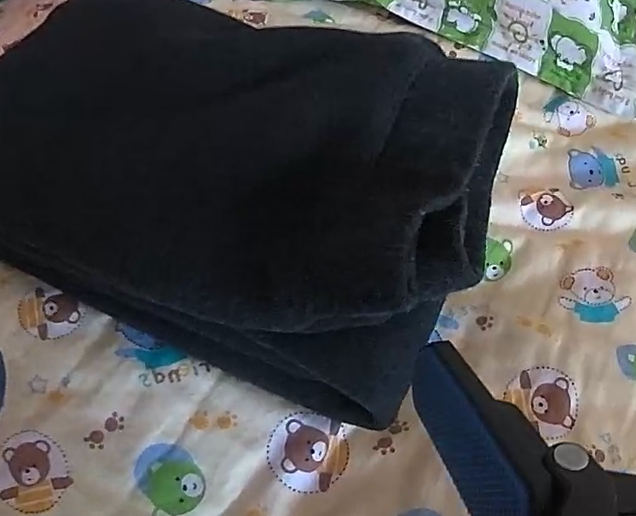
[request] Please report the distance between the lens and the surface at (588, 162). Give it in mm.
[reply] 259
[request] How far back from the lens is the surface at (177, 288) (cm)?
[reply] 15.4
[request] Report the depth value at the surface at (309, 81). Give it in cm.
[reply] 16.4
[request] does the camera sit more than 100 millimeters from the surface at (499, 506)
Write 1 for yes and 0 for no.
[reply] 0
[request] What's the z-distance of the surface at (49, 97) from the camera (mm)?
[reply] 175
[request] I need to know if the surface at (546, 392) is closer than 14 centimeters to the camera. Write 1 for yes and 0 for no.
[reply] 0
